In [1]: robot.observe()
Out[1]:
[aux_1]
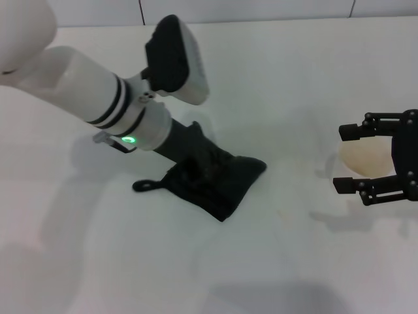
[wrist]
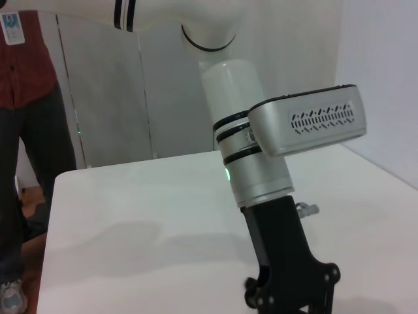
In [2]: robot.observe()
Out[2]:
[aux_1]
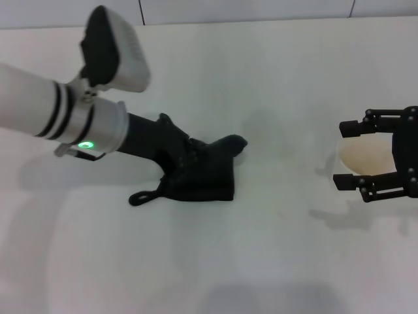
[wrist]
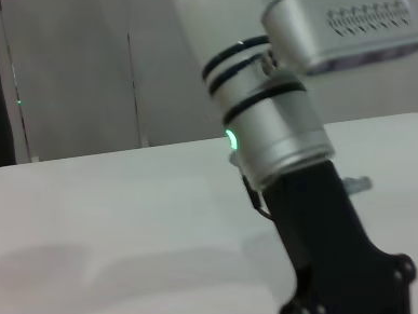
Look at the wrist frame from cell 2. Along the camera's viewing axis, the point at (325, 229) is 37.0 centimetres out.
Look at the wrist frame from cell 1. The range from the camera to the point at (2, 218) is 123.4 centimetres.
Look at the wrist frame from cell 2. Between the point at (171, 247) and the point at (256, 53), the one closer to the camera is the point at (256, 53).
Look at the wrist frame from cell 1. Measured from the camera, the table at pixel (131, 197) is 65.4 centimetres away.
